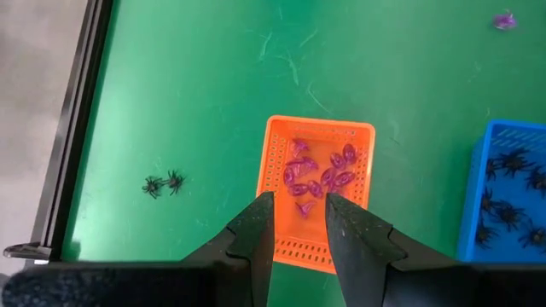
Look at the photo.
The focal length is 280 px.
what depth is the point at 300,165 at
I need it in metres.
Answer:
Around 0.340 m
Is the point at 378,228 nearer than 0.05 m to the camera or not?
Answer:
No
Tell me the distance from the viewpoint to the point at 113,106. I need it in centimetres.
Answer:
Around 42.2 cm
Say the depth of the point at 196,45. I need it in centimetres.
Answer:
Around 40.0 cm
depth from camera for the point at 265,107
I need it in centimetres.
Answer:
Around 36.5 cm
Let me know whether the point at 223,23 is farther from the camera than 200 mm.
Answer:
Yes
